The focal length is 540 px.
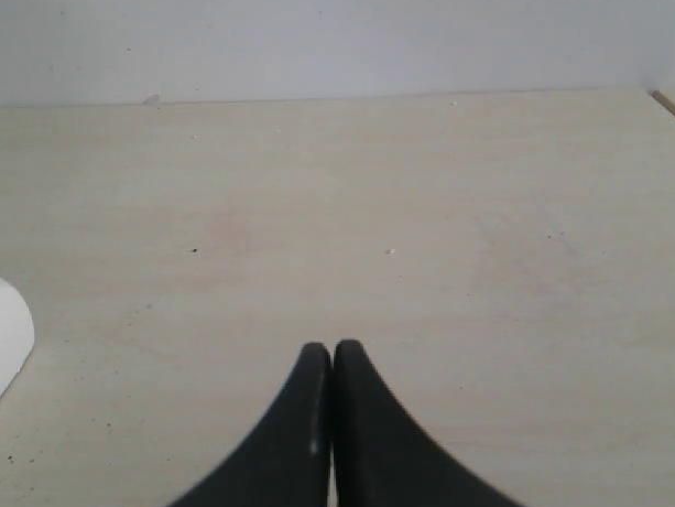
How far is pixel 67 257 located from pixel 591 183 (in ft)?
1.486

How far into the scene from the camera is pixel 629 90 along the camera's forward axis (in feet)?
2.174

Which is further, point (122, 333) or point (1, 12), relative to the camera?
point (1, 12)

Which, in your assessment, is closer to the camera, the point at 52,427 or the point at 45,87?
the point at 52,427

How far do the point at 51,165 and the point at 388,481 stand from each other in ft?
1.877

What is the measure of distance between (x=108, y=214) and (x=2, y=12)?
0.306 m

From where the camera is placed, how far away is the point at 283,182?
513mm

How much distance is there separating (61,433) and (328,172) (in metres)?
0.318

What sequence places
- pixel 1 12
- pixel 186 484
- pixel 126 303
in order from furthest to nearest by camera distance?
pixel 1 12, pixel 126 303, pixel 186 484

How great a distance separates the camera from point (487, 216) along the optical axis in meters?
0.459

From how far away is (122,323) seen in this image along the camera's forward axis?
372 millimetres

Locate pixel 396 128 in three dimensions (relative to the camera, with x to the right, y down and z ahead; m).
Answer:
(0.066, -0.139, 0.597)

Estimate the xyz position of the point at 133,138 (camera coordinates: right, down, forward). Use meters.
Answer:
(-0.224, -0.127, 0.593)

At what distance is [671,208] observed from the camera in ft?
1.515

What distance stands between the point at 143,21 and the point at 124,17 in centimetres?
2.0

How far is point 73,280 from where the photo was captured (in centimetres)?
40.8

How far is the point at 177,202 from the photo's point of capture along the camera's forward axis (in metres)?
0.490

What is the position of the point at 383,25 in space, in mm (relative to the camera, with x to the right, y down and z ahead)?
(52, -255, 604)

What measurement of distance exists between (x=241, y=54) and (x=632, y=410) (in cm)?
52.7

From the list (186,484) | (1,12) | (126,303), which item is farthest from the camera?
(1,12)

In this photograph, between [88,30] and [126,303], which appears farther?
[88,30]

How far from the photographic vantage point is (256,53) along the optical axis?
2.049ft

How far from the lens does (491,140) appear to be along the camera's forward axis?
0.568m
